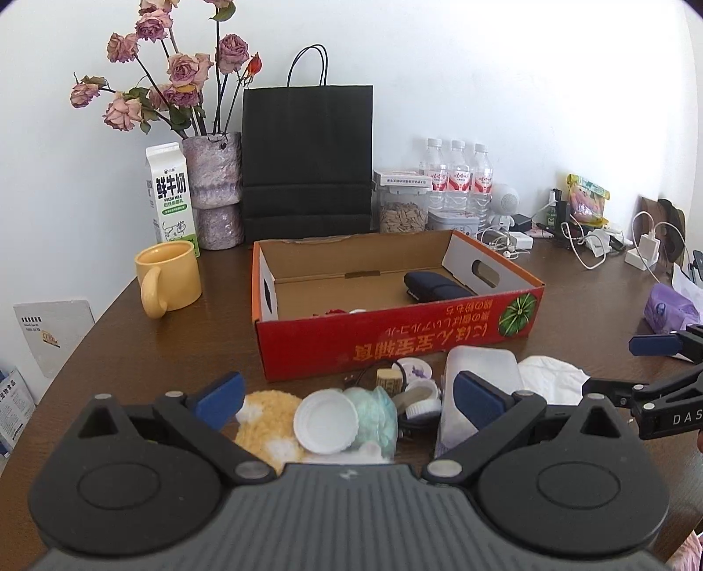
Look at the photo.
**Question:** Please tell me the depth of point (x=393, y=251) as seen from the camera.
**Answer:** Somewhere near 20.5 in.

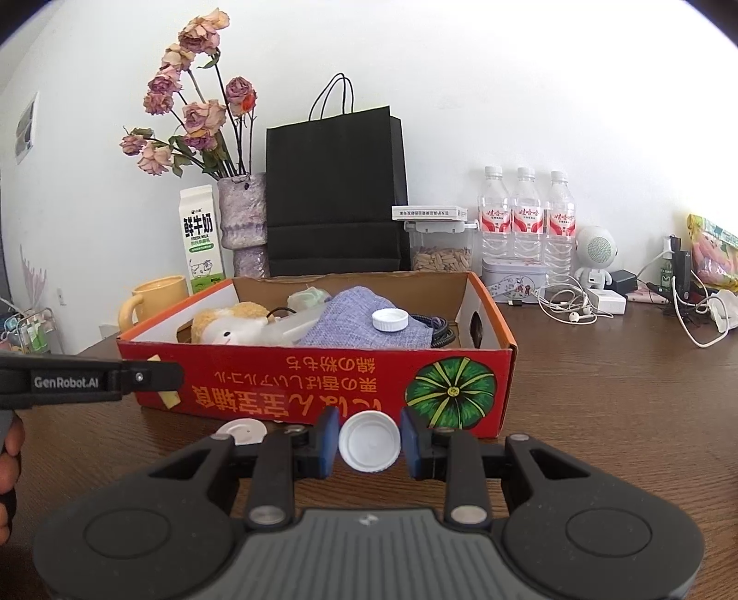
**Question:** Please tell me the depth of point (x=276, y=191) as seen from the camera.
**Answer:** Somewhere near 22.9 in.

